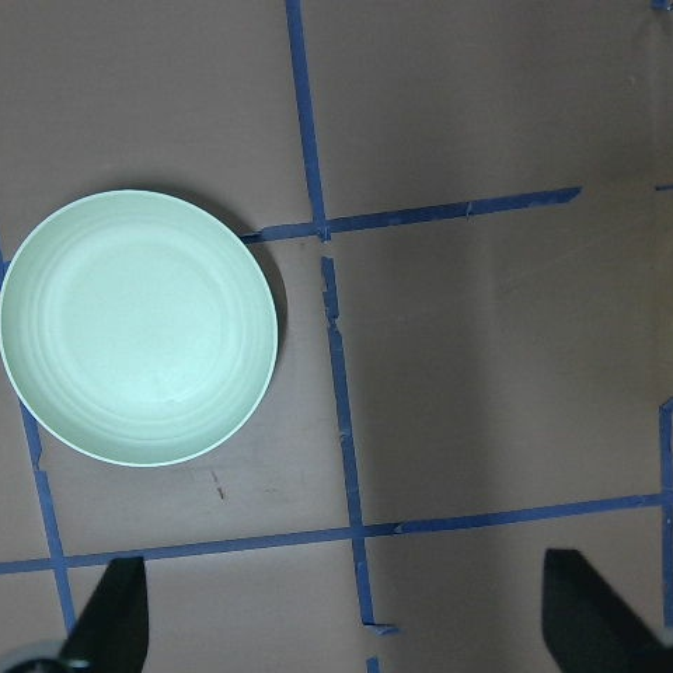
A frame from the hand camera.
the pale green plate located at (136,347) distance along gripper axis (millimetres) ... 327
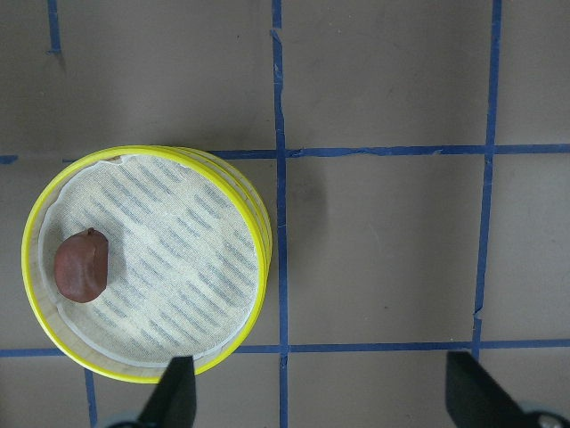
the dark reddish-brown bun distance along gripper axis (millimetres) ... 211
